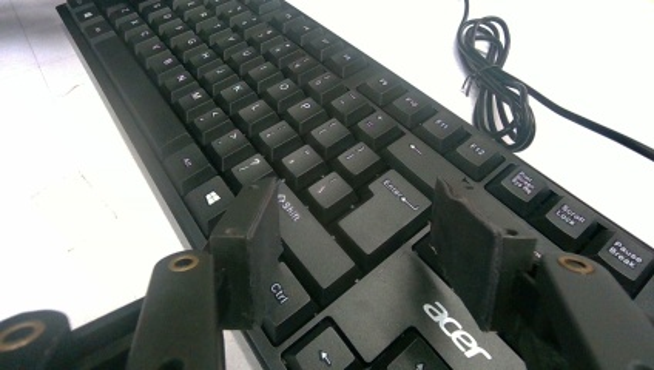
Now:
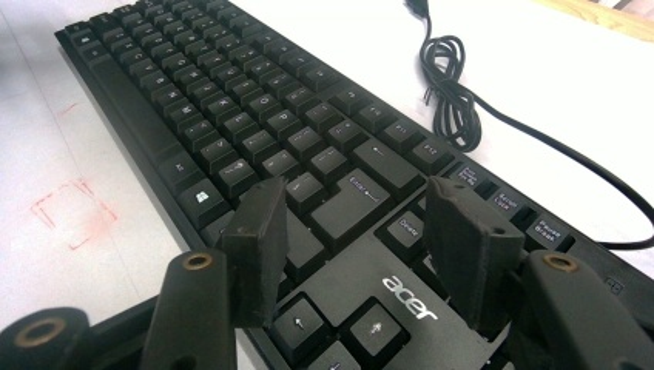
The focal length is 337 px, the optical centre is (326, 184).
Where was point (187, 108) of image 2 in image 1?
[197, 94]
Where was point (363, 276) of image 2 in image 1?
[399, 300]
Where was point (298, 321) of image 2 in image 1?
[324, 355]
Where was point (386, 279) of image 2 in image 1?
[427, 306]
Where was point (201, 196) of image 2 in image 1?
[211, 197]
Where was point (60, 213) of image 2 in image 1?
[57, 209]
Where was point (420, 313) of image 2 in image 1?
[469, 350]
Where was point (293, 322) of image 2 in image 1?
[319, 357]
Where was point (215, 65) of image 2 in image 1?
[229, 45]
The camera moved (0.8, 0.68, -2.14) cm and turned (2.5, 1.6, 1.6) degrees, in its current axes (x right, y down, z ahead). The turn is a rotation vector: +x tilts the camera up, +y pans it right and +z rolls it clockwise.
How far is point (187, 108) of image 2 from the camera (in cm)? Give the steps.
Same point in image 1: (197, 94)
Lens distortion: small
Corrected for the turn = (197, 94) rotated by (-2.5, -1.6, -1.6) degrees = (185, 112)
Parallax in y = 112 − 108 = 4 px, too small to triangulate
Depth by eye ≈ 19.0 cm
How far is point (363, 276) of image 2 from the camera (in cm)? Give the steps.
Same point in image 1: (399, 300)
Lens distortion: small
Corrected for the turn = (399, 300) rotated by (-2.5, -1.6, -1.6) degrees = (394, 314)
Parallax in y = 314 − 276 = 38 px
Pixels from centre = 314 − 184 = 130 px
Depth = (focal length × move down − pixels from centre × move ahead) / parallax = (337 × 0.68 − 130 × (-2.14)) / 38 = (229.16 − (-278.2)) / 38 = 507.36 / 38 = 13.4 cm
